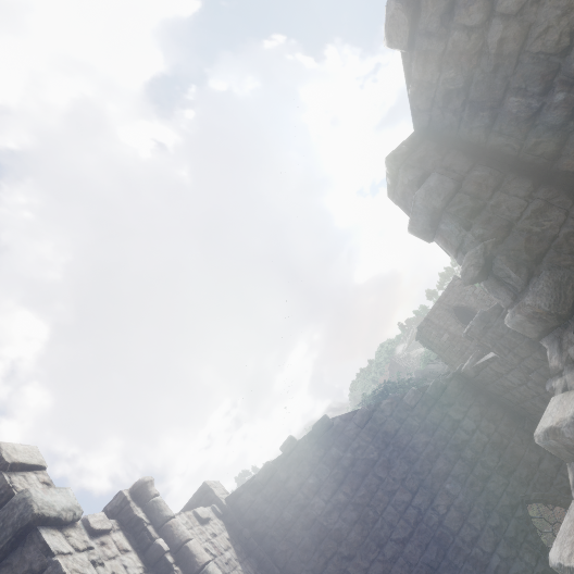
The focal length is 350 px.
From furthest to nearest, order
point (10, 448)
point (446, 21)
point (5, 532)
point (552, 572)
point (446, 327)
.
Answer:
point (446, 327)
point (552, 572)
point (10, 448)
point (446, 21)
point (5, 532)

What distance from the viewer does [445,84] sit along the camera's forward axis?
4955mm

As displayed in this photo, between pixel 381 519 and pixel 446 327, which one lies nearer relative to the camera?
pixel 381 519

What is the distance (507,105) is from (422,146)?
1345mm

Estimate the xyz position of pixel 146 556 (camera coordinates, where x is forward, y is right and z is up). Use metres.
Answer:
(7.22, -2.80, -5.36)

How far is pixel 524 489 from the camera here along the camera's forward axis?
10.6 metres

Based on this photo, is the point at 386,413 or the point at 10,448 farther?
the point at 386,413

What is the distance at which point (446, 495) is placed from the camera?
10945mm

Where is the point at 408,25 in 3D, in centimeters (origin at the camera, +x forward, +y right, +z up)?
(463, 168, 361)

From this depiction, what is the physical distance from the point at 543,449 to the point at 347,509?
6.51m

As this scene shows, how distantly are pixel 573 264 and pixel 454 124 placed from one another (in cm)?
268

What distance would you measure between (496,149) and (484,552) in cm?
1122

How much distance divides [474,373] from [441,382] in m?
1.38

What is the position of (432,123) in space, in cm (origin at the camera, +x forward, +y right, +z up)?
(558, 240, 271)

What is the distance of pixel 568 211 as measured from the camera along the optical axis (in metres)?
4.66

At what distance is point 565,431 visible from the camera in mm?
3498

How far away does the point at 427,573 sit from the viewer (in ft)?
33.4

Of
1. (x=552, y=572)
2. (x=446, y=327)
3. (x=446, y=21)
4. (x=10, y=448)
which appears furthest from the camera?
(x=446, y=327)

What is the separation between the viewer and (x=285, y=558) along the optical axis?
11.1 metres

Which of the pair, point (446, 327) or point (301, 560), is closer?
point (301, 560)

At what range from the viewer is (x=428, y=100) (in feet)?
17.4

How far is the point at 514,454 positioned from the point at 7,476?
13.0m

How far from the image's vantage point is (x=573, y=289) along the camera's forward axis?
4089 mm
